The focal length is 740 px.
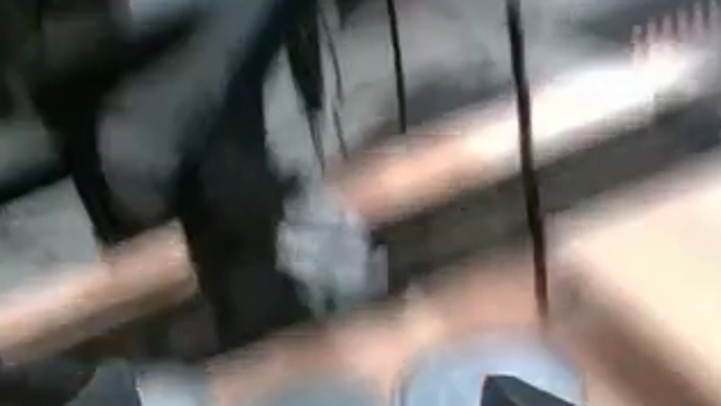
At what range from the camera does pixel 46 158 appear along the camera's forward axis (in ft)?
2.167

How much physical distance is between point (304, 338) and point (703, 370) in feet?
0.699

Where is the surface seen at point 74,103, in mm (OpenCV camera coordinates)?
(-265, -92, 663)

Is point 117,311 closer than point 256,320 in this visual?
No

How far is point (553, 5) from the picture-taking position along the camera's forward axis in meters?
3.167

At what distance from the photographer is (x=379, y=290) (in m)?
0.459

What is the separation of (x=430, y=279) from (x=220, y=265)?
0.132 metres

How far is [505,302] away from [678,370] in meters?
0.123

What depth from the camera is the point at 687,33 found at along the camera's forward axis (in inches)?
105.21

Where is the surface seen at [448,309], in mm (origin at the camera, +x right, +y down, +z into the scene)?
(50, 63, 442)

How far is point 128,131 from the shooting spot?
15.92 inches

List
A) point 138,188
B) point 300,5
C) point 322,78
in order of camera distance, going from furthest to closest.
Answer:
point 322,78
point 300,5
point 138,188

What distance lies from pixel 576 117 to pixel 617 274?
0.749ft

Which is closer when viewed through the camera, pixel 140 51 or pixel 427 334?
pixel 427 334

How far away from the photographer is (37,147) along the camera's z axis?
0.659 meters

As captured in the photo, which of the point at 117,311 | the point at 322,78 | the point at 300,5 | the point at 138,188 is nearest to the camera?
the point at 138,188

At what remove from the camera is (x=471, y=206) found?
19.79 inches

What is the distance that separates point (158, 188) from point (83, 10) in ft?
0.557

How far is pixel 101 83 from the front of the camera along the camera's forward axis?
66.2cm

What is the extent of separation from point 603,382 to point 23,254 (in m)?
0.468

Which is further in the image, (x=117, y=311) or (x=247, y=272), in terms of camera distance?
(x=117, y=311)

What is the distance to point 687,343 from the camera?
326 millimetres

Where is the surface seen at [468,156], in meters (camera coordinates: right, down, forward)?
(0.076, -0.033, 0.565)
